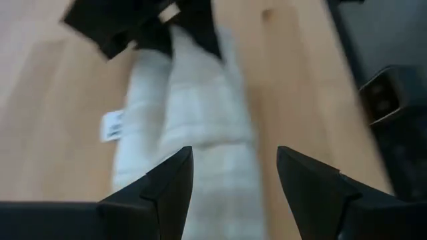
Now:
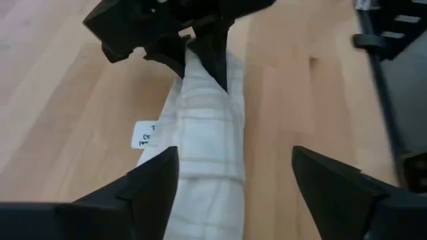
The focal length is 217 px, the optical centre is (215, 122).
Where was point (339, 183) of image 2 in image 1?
on the gripper
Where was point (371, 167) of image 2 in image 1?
[336, 105]
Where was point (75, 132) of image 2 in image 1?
[43, 135]
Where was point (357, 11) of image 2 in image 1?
out of view
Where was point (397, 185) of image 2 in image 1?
[364, 115]
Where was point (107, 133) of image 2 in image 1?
[73, 129]
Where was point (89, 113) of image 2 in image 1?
[53, 115]
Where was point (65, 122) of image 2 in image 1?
[32, 128]
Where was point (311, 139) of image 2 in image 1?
[273, 91]
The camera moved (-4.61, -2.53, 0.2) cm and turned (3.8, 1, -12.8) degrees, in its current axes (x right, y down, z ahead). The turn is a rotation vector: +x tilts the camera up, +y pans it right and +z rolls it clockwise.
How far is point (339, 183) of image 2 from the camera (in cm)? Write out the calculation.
Match in image 1: it moves with the camera, so can't triangulate
Estimated depth ≈ 7.2 cm
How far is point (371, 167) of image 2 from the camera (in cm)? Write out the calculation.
Match in image 1: (336, 105)
Lens distortion: small
Corrected for the turn = (336, 105) rotated by (-3.8, -1, 12.8) degrees = (330, 146)
Disparity in x = 330 - 371 = -41 px
Pixels from centre = 330 - 215 = 115 px
Depth = (focal length · move right - pixels from centre · move ahead) / disparity = (217 · (-4.61) - 115 · 0.2) / (-41) = (-1000.37 - 23) / (-41) = -1023.37 / (-41) = 25.0 cm
